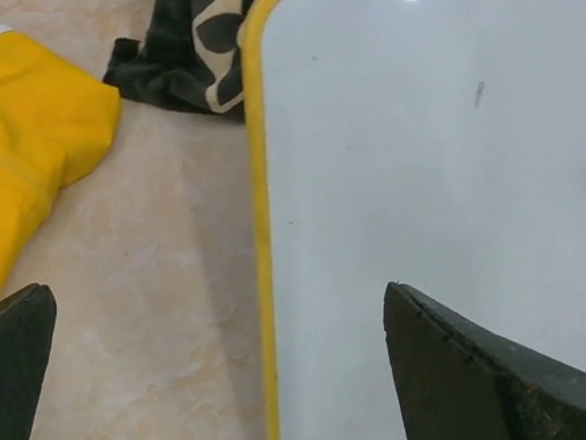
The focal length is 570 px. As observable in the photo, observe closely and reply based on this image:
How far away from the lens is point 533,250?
0.308m

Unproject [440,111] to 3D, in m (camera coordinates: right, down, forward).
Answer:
(0.060, -0.045, 0.248)

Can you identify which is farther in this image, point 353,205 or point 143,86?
point 143,86

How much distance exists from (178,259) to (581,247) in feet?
0.820

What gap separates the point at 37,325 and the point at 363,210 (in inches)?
6.16

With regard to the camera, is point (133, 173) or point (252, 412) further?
point (133, 173)

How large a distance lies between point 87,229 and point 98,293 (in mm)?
52

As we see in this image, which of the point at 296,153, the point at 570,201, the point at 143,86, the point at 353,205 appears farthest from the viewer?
the point at 143,86

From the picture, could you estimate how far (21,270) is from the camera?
1.235ft

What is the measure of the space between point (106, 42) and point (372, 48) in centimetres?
35.2

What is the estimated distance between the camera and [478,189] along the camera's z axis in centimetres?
27.5

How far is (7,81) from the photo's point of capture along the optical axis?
1.282 ft

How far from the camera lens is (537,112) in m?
0.271

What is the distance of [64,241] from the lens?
0.395 m

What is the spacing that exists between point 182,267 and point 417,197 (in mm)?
202

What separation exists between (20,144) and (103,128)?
0.222ft

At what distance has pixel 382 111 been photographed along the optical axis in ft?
0.775

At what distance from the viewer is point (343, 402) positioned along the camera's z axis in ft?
0.973

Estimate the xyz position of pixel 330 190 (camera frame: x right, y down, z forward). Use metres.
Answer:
(0.015, -0.012, 0.241)

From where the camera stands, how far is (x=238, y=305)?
400 millimetres

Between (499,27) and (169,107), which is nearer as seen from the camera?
(499,27)

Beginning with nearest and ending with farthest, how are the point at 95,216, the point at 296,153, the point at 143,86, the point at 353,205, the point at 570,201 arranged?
1. the point at 296,153
2. the point at 353,205
3. the point at 570,201
4. the point at 95,216
5. the point at 143,86

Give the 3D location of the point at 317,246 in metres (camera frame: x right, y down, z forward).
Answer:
(0.010, 0.011, 0.250)
